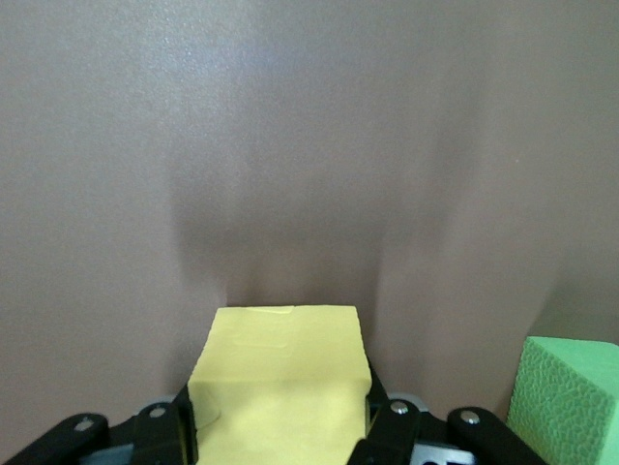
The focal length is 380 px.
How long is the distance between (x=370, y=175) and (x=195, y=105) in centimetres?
8.7

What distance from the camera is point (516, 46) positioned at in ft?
0.598

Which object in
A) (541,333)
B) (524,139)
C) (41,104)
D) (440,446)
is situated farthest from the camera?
(541,333)

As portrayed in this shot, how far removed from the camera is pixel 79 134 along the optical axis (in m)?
0.161

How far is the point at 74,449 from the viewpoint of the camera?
0.095 m

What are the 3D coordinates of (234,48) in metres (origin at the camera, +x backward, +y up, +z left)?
(-0.164, 0.082, 0.034)

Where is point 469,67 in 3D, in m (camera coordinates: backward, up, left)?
(-0.181, 0.081, -0.077)

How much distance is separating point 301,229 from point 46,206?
4.52 inches

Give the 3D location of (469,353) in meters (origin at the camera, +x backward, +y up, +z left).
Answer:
(-0.209, -0.067, -0.089)

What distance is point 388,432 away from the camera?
10.0 centimetres

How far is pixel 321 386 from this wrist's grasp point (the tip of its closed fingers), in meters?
0.051

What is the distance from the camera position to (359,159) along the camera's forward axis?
7.13 inches

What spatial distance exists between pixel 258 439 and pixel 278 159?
115 mm

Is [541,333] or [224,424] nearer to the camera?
[224,424]

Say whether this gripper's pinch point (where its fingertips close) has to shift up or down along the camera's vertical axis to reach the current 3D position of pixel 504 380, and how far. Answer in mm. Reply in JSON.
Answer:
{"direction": "down", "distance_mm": 25}

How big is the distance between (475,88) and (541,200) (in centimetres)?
7.0

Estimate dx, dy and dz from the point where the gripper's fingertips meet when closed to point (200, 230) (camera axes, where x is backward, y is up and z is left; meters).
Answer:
(-0.013, 0.062, 0.042)

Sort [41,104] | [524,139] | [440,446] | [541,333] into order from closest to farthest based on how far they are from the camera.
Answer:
1. [440,446]
2. [41,104]
3. [524,139]
4. [541,333]

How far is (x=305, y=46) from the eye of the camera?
0.169m

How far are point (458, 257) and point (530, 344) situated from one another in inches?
2.70

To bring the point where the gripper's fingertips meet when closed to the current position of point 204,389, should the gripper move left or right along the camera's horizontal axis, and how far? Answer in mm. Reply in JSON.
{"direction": "left", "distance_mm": 23}

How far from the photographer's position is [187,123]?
167mm

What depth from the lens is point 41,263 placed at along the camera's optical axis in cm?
16.9

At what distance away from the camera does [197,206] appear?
0.174 metres

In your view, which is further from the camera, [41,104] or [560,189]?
[560,189]

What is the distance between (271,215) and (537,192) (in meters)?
0.141

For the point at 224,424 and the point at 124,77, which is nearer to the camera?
the point at 224,424
